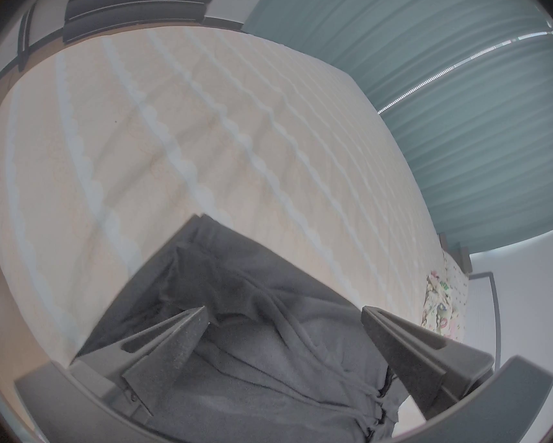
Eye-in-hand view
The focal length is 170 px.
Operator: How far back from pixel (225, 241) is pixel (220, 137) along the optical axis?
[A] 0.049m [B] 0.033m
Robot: B
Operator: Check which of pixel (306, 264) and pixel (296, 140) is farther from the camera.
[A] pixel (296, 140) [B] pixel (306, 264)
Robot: A
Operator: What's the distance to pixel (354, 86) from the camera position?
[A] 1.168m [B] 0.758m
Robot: B
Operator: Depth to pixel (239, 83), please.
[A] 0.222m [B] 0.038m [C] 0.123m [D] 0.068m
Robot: A
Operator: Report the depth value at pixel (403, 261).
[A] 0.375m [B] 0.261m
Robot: A
